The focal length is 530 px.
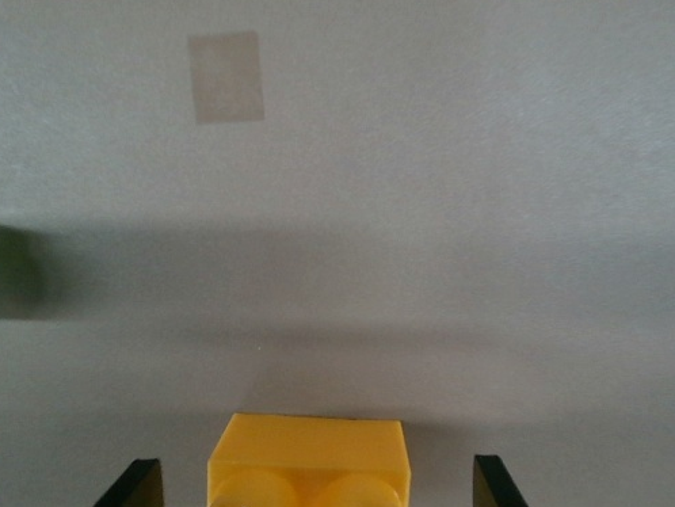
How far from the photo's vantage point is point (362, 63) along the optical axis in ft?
0.592

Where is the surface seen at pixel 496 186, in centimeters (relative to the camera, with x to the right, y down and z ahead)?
(5.6, -2.4, 18.4)

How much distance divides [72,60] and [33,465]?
0.146 m

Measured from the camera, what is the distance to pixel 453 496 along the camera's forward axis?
0.193 meters

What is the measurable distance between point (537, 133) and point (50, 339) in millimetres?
187

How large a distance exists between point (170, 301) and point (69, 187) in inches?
2.05

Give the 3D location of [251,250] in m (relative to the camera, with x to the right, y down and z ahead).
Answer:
(-0.030, -0.001, 0.186)

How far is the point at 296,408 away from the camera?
192mm

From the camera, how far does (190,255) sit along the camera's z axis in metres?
0.187

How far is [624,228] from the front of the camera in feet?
0.605

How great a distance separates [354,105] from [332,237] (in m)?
0.046

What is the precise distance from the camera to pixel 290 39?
0.591ft

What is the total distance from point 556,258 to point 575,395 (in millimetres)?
52

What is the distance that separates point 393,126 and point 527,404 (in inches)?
4.42

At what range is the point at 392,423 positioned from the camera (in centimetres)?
18.9

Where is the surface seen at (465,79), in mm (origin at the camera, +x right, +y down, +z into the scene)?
(44, -60, 181)

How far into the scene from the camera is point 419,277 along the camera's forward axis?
18.7cm

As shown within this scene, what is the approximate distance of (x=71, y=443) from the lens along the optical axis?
0.192 m
